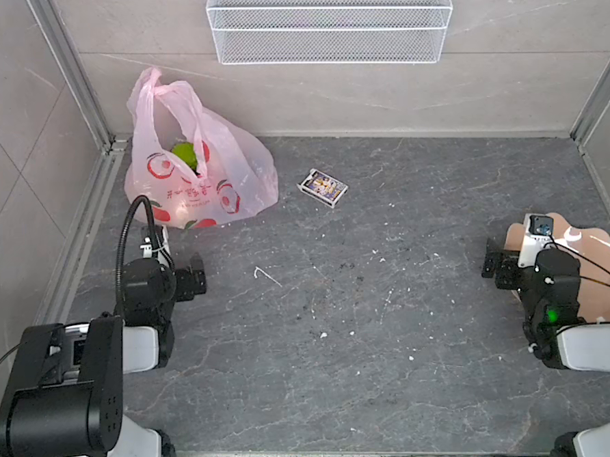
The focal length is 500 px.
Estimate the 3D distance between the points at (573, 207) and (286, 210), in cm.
63.4
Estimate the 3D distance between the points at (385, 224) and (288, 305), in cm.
27.3
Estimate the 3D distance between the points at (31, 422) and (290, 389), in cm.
47.9
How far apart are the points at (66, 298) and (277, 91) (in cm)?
62.4
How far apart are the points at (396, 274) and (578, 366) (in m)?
0.39
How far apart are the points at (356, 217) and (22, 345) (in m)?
0.70
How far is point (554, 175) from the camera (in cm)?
116.4
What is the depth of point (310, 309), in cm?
94.3
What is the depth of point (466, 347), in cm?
89.9
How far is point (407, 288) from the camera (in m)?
0.97
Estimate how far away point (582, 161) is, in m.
1.25
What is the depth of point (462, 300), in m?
0.96
